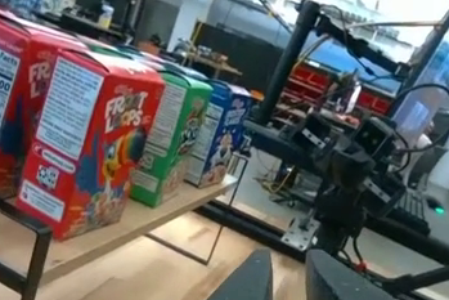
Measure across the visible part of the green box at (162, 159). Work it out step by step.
Real size ~ 12.4 cm
Edges: (149, 205), (187, 77)
Size in pixels = sqrt((187 - 149)**2 + (205 - 77)**2) = 134 px
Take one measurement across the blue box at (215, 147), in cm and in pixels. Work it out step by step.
Real size ~ 12.3 cm
Edges: (205, 185), (232, 86)
Size in pixels = sqrt((232 - 205)**2 + (185 - 86)**2) = 103 px
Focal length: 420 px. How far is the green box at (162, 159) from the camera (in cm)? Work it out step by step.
Depth = focal length * real size / size in pixels = 420 * 12.4 / 134 = 38.9 cm
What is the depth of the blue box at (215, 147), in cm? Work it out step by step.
Depth = focal length * real size / size in pixels = 420 * 12.3 / 103 = 50.2 cm
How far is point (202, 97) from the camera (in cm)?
41.0
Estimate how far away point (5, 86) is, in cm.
26.5
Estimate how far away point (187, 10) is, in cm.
491.9
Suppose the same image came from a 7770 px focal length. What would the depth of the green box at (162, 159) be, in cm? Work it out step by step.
Depth = focal length * real size / size in pixels = 7770 * 12.4 / 134 = 719.0 cm
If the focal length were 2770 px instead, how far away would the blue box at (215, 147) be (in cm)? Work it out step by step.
Depth = focal length * real size / size in pixels = 2770 * 12.3 / 103 = 330.8 cm
